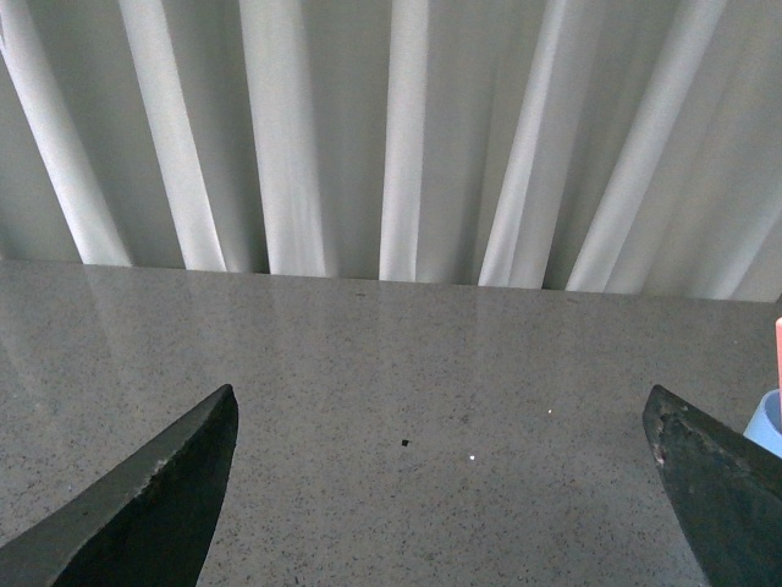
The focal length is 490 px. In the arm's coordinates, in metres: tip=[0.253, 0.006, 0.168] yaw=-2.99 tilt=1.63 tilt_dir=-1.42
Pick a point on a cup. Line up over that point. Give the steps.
Cup: pixel (764, 431)
Going straight down, the gripper lands: below the image
Error right in the image ≈ 0.239 m
Error up in the image ≈ 0.163 m
Image right, in the arm's axes = (cos(yaw), sin(yaw)) = (cos(-2.99), sin(-2.99)) = (-0.989, -0.151)
Image up, in the arm's axes = (-sin(yaw), cos(yaw)) = (0.151, -0.989)
Move = error right · image right + error up · image up = 0.239 · (-0.989, -0.151) + 0.163 · (0.151, -0.989) = (-0.212, -0.197) m
Target = tip + move = (0.253, 0.006) + (-0.212, -0.197) = (0.041, -0.191) m
Length of the move = √((-0.212)² + (-0.197)²) = 0.289 m
Lined up to begin with (within 0.02 m)? 0.289 ≥ 0.02, so no
